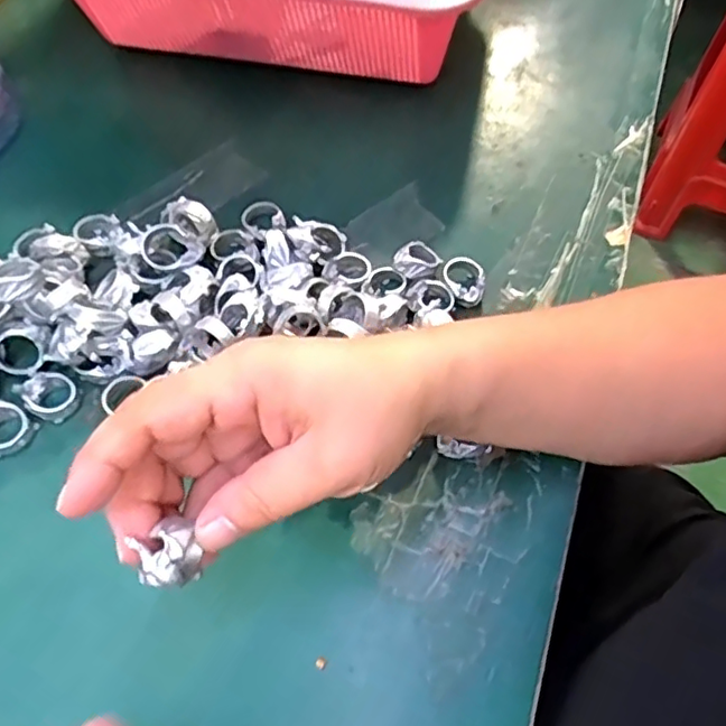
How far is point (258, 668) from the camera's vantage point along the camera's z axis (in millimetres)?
293

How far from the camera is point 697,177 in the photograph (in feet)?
3.807

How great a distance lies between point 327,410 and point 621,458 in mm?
162

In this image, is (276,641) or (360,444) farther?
(276,641)

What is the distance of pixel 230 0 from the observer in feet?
1.404

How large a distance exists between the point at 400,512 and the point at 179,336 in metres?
0.150

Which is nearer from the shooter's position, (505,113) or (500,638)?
(500,638)

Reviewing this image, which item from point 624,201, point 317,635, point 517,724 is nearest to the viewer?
point 517,724

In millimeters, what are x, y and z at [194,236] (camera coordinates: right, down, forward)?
(-91, -70, 385)

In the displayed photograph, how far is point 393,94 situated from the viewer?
18.38 inches

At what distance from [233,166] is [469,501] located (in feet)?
0.886

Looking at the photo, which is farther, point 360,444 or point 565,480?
point 565,480

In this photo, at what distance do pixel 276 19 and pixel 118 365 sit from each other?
0.239 metres

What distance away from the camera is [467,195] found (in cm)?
42.5

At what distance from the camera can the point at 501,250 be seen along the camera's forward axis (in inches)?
15.66

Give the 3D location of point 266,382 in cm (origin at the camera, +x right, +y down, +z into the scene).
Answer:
(-3.1, 0.7, 22.7)

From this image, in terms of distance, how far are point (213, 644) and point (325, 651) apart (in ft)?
0.163

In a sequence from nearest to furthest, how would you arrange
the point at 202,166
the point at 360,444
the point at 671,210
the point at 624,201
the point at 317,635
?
1. the point at 360,444
2. the point at 317,635
3. the point at 624,201
4. the point at 202,166
5. the point at 671,210

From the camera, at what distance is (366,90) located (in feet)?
1.532

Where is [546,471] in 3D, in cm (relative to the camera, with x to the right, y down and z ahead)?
(9.5, 5.6, 32.3)

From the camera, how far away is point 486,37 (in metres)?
0.507

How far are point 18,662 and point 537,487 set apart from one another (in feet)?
0.800

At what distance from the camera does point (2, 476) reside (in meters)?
0.347
